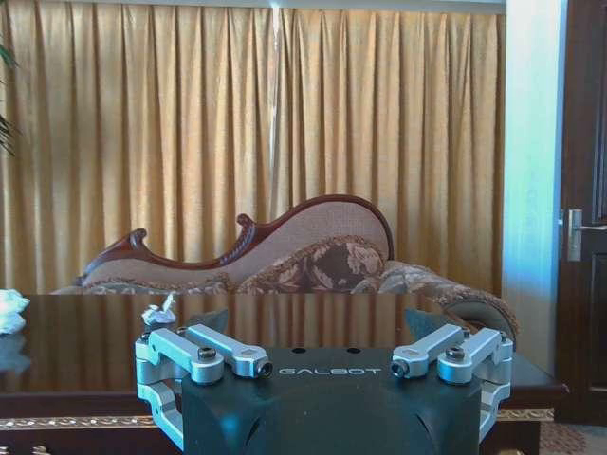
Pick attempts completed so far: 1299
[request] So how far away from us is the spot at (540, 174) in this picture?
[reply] Roughly 1.88 m from the viewpoint.
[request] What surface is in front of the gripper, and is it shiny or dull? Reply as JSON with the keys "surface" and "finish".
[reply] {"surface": "dark wooden tabletop", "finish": "shiny"}
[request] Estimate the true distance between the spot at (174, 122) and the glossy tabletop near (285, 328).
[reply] Somewhere around 2.22 m.
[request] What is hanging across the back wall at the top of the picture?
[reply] Gold-coloured curtains
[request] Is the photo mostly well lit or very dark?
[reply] Mostly well lit
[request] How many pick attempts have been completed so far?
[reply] So far, 1299 pick attempts have been completed.
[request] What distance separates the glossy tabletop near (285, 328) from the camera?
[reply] About 0.61 m from the camera.
